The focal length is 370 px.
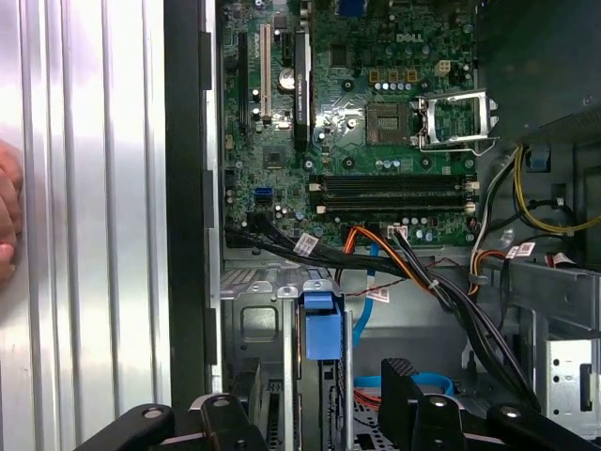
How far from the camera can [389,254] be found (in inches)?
12.34

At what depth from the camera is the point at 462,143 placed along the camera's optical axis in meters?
0.356

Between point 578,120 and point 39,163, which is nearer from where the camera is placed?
point 578,120

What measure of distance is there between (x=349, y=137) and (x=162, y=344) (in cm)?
27.8

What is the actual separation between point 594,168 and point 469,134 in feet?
0.407

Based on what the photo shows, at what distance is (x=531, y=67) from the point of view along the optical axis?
0.957ft

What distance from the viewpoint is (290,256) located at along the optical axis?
302 millimetres

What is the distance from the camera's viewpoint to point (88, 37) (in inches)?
14.61

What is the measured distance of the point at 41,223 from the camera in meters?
0.372

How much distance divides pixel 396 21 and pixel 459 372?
0.359 meters

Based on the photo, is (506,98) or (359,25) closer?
(506,98)

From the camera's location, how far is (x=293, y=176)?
36.0 centimetres

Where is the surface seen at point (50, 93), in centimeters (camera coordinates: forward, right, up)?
(37.1, -25.0, 13.7)

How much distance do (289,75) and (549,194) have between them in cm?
28.8

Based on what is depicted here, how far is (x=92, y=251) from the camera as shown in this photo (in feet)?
1.224

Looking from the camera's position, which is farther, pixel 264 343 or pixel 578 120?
pixel 264 343

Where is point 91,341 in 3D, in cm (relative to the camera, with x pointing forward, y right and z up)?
(37.4, -20.9, -11.3)

